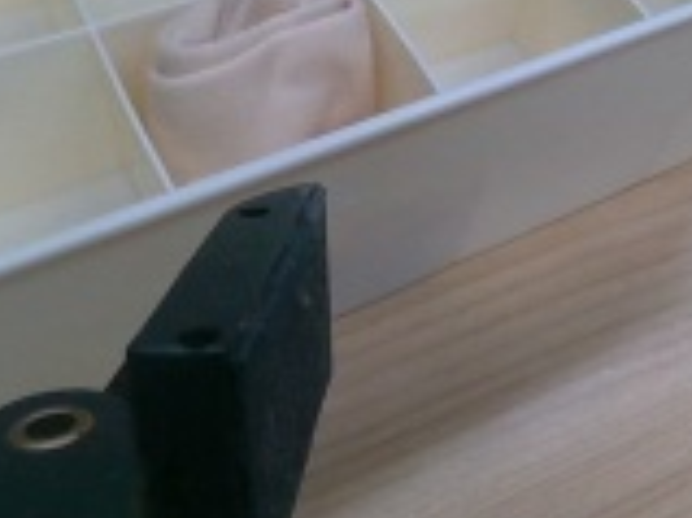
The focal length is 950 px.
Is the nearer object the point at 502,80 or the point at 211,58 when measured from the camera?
the point at 502,80

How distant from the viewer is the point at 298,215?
9.6 centimetres

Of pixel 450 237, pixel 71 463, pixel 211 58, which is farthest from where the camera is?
pixel 450 237

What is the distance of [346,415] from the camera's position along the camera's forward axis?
0.693 ft

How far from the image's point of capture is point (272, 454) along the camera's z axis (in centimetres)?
8.1

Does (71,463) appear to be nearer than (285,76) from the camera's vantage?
Yes

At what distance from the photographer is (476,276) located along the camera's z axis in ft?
0.754

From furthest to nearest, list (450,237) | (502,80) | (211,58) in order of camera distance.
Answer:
(450,237)
(211,58)
(502,80)

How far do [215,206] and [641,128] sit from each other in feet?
0.353

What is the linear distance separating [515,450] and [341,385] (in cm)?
4.1

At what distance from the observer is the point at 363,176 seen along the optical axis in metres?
0.165

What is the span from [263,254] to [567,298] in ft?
0.504

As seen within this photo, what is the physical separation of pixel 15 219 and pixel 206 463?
0.560 ft

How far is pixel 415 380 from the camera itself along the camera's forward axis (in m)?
0.216

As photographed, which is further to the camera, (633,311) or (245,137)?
(633,311)

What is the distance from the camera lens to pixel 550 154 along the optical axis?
196mm

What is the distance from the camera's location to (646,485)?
205 mm

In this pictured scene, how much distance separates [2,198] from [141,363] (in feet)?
0.549

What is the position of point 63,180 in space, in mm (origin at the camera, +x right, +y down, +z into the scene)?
(-66, -19, 231)

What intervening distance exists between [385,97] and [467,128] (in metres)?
0.052

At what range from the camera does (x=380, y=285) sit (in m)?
0.214

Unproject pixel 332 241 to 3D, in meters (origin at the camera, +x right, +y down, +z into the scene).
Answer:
(-0.002, -0.003, 0.182)

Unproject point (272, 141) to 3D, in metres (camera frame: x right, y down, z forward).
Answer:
(-0.014, -0.024, 0.195)
